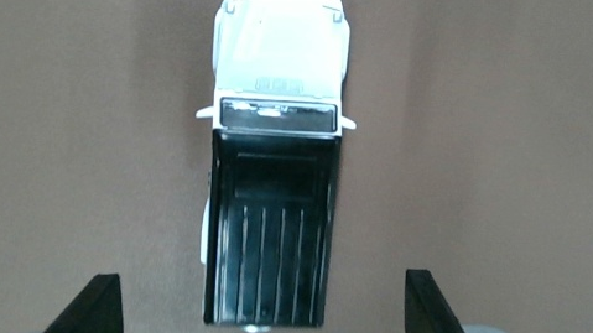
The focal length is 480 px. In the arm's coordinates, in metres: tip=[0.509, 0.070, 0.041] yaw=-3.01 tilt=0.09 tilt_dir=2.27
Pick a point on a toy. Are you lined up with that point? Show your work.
Toy: at (272, 214)
Spot straight below the gripper: (266, 278)
Error right in the picture ≈ 0.004 m
Error up in the picture ≈ 0.023 m
Picture right, in the arm's axes = (cos(yaw), sin(yaw)) = (cos(-3.01), sin(-3.01)) = (-0.991, -0.131)
Picture up, in the arm's axes = (-sin(yaw), cos(yaw)) = (0.131, -0.991)
Move = error right · picture right + error up · picture up = 0.004 · (-0.991, -0.131) + 0.023 · (0.131, -0.991) = (-0.001, -0.023) m
New position = tip + move = (0.509, 0.070) + (-0.001, -0.023) = (0.508, 0.047) m
Distance to move = √((-0.001)² + (-0.023)²) = 0.023 m
Lined up (within 0.02 m)? 0.023 ≥ 0.02, so no
